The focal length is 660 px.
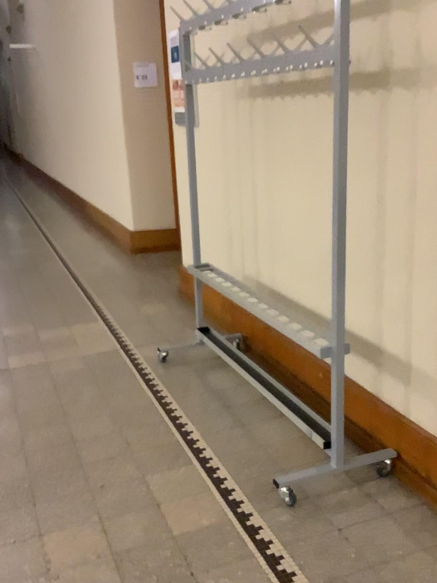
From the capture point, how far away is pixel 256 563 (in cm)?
201

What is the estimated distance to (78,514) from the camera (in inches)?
90.4

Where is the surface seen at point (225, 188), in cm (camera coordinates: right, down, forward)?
(4, -61, 390)

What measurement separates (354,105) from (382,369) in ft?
3.31

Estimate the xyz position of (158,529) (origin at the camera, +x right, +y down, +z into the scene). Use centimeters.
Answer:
(-20, 78, 220)

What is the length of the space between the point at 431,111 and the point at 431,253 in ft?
1.48

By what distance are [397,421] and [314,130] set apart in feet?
4.12

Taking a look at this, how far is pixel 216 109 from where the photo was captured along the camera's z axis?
3874 mm

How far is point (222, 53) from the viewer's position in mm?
3020

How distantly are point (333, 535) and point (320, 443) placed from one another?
50 cm

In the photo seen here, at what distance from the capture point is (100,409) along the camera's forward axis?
3088 millimetres

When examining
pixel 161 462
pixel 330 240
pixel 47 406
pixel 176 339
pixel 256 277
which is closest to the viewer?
pixel 330 240

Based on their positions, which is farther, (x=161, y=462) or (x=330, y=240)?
(x=161, y=462)

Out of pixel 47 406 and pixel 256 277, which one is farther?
pixel 256 277

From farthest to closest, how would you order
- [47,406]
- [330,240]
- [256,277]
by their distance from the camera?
1. [256,277]
2. [47,406]
3. [330,240]

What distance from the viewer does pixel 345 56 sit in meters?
2.09

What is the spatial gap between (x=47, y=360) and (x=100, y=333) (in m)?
0.45

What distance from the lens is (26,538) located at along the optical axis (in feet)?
7.17

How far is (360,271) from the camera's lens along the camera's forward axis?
8.45ft

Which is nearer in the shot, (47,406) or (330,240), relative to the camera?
(330,240)

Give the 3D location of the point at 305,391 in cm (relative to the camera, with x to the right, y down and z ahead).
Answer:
(40, 46, 306)

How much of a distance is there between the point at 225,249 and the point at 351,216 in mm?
1569

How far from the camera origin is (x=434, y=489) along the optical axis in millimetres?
2241
